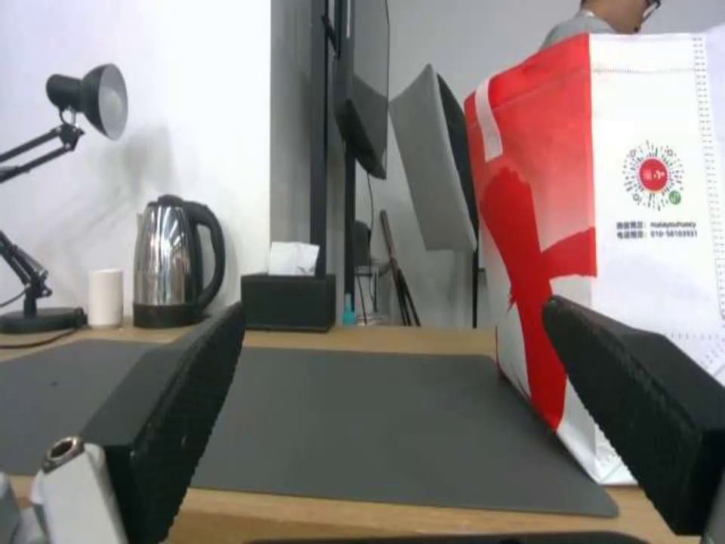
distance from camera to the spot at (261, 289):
82.3cm
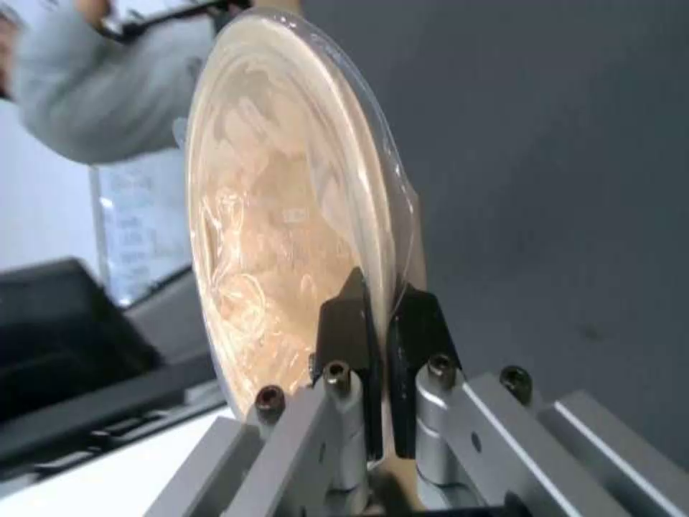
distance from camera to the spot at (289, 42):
13.7cm
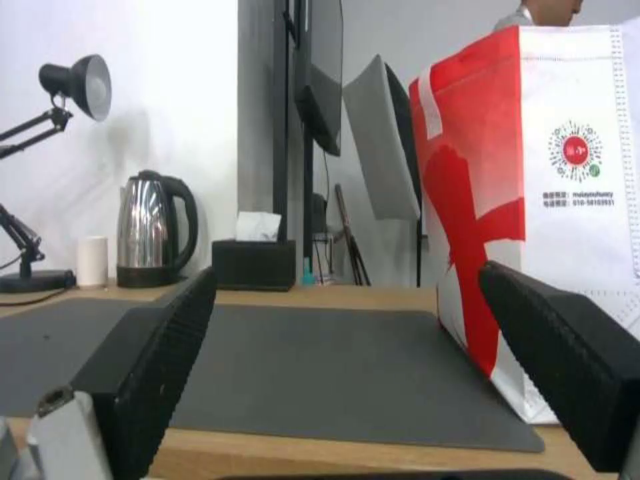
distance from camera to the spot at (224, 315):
60.3cm
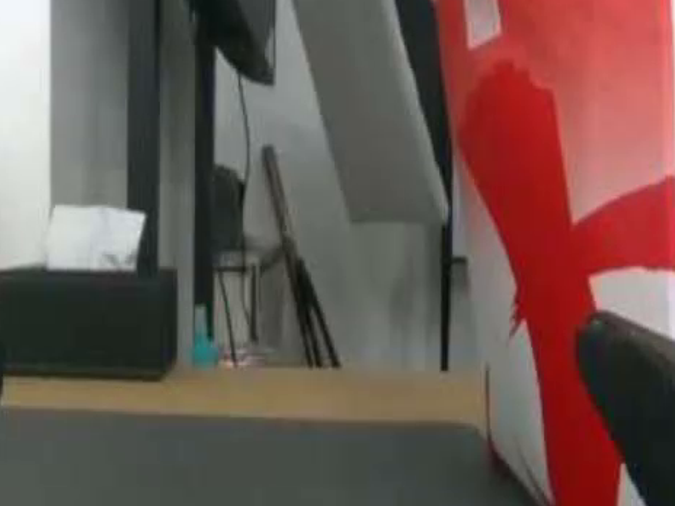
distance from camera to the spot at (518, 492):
51.3cm
